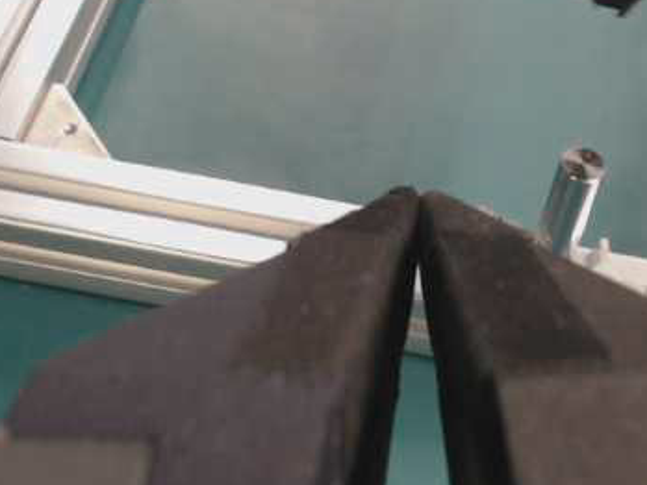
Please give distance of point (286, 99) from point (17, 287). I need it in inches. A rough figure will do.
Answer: 5
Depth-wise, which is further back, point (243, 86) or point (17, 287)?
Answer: point (243, 86)
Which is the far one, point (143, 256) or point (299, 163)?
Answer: point (299, 163)
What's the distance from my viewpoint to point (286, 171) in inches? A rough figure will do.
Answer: 16
